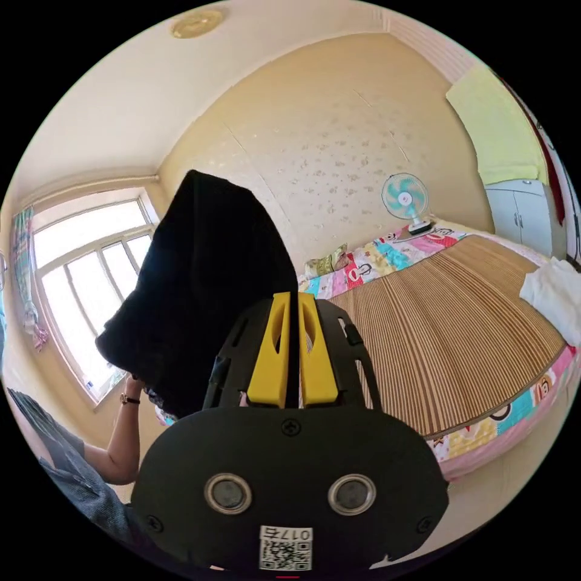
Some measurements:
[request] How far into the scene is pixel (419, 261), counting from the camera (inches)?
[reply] 28.1
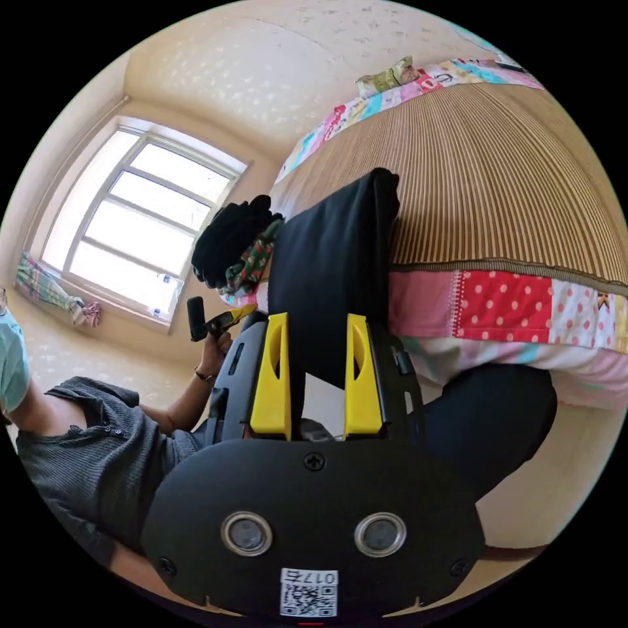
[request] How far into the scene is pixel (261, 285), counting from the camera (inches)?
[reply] 21.0
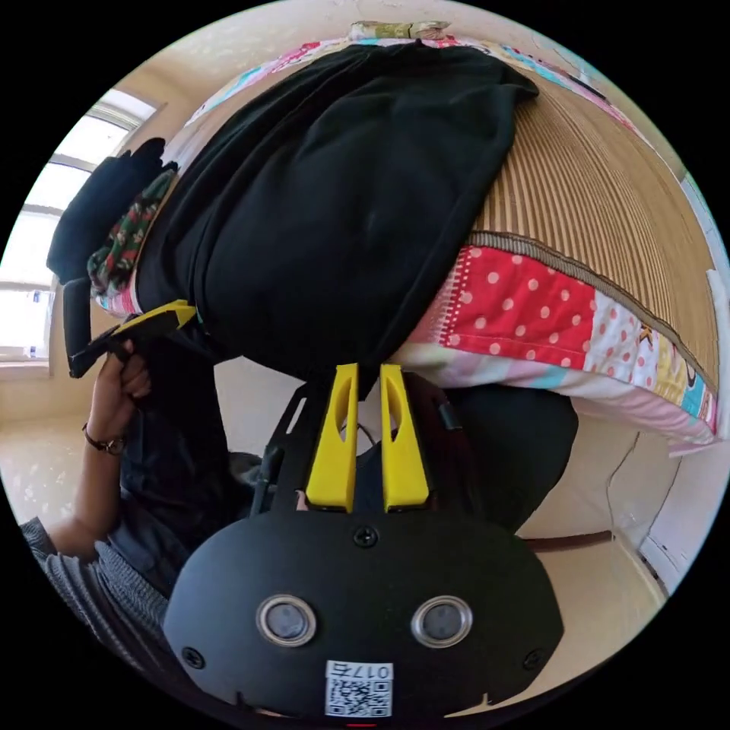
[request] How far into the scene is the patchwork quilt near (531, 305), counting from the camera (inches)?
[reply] 3.9
